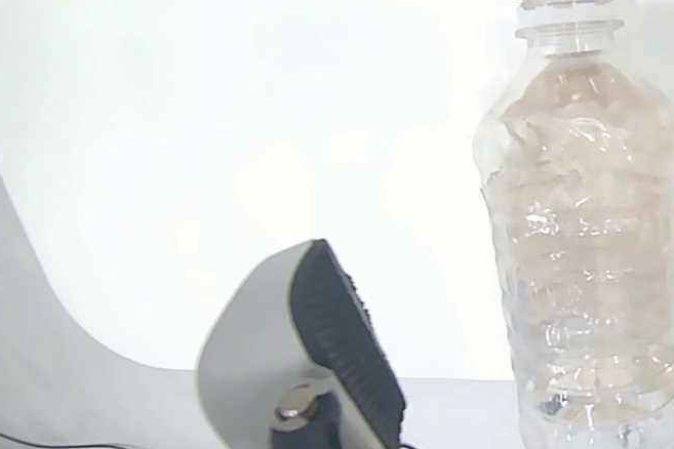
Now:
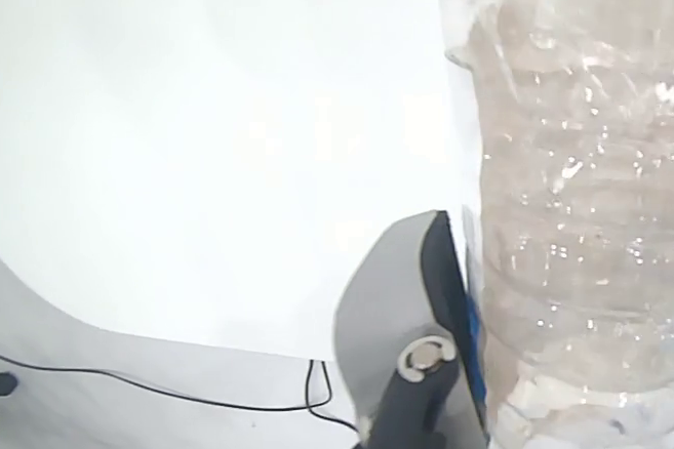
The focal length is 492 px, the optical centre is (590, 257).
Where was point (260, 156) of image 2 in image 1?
[283, 228]
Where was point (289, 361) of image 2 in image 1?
hidden
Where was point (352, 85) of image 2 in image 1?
[344, 177]
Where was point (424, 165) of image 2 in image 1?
[395, 225]
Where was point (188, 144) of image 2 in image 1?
[232, 223]
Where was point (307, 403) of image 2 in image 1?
out of view
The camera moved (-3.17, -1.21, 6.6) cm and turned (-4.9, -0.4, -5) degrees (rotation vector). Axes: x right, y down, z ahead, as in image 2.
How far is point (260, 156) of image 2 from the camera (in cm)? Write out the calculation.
Same point in image 1: (283, 228)
Lens distortion: too large to triangulate
Depth by eye: about 14.5 cm
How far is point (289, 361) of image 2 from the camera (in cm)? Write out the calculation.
Same point in image 1: hidden, so can't triangulate
Depth by eye: about 101.6 cm
